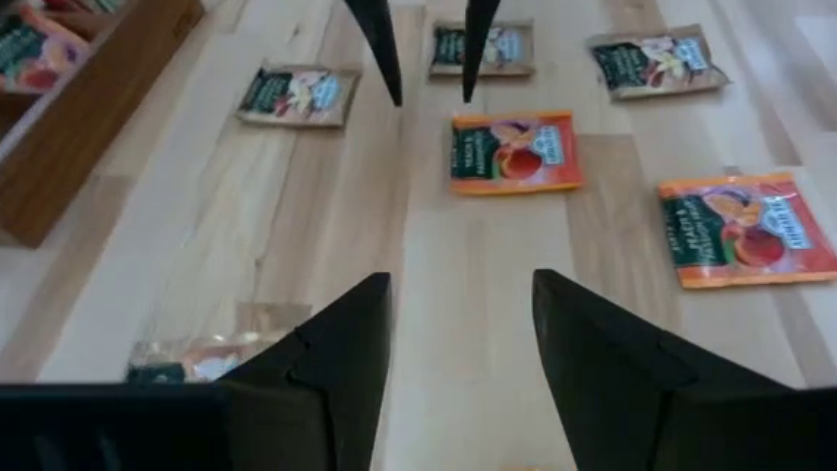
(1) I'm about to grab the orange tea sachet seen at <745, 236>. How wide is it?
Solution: Just about 0.075 m.
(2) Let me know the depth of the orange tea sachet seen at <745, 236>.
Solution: About 0.236 m.
